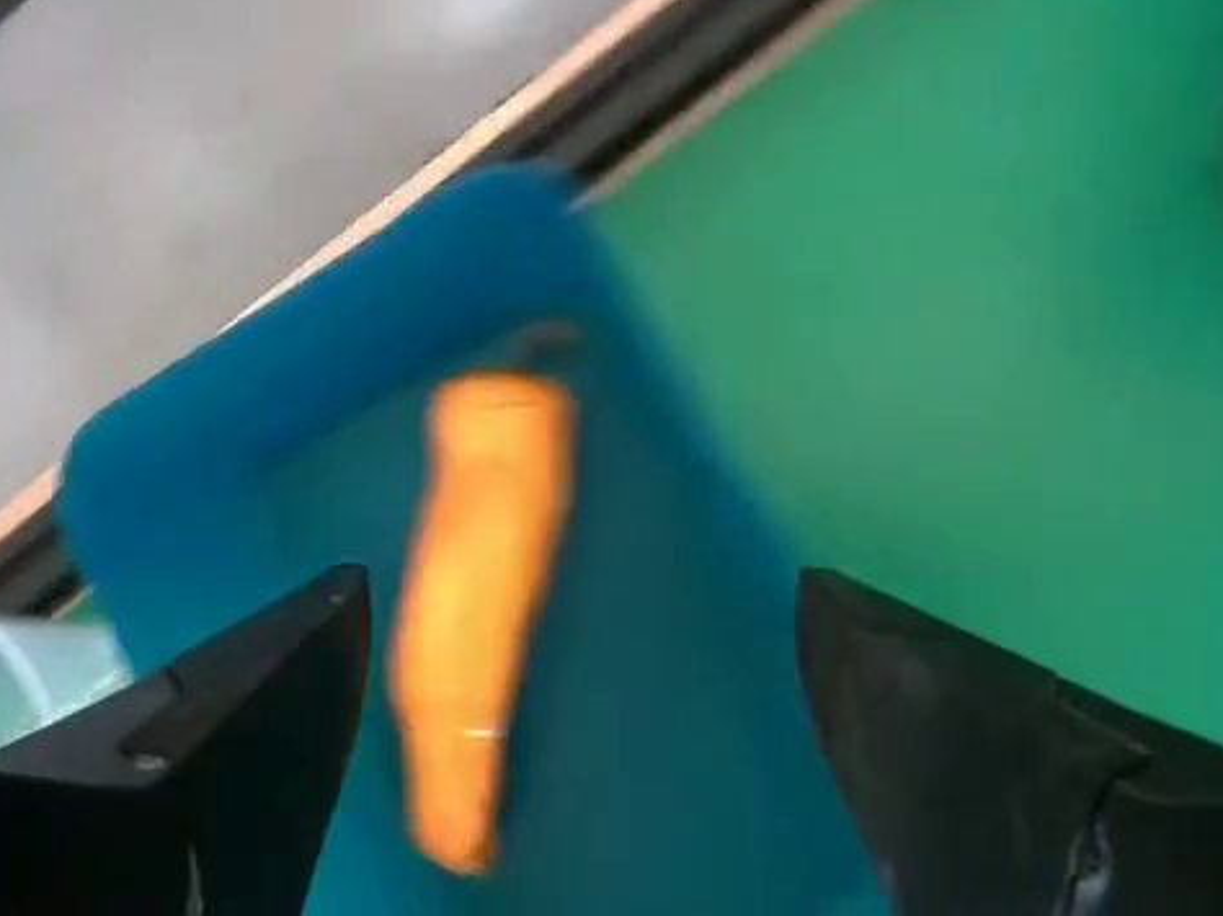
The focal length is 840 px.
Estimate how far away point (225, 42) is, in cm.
131.3
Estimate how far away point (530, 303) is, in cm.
23.3
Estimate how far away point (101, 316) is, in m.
1.303
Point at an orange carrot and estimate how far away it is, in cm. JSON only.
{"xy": [483, 607], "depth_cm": 20.6}
